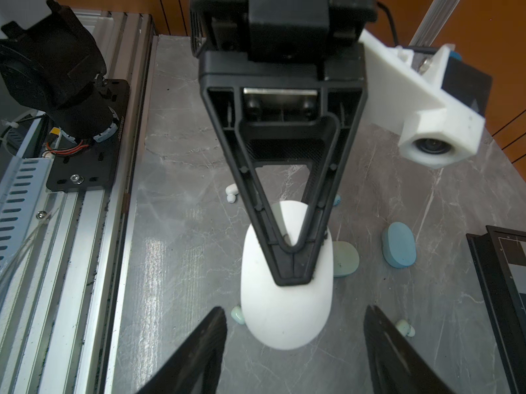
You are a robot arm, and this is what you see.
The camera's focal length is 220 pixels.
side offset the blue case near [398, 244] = 14.8 cm to the right
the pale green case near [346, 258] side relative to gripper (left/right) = right
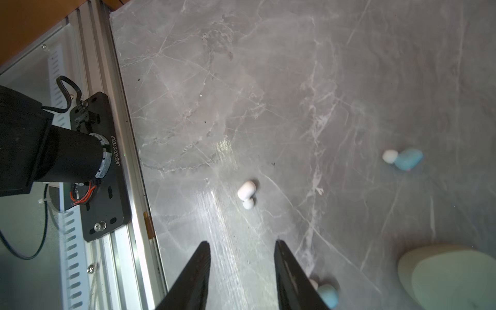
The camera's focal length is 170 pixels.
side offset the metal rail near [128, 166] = 15.7 cm to the left
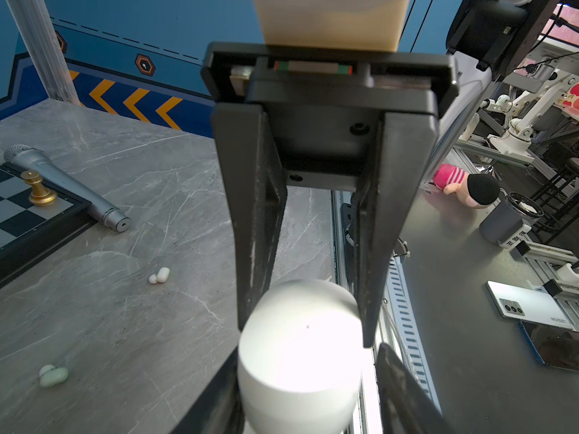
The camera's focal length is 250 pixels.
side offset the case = 0.3 cm to the left
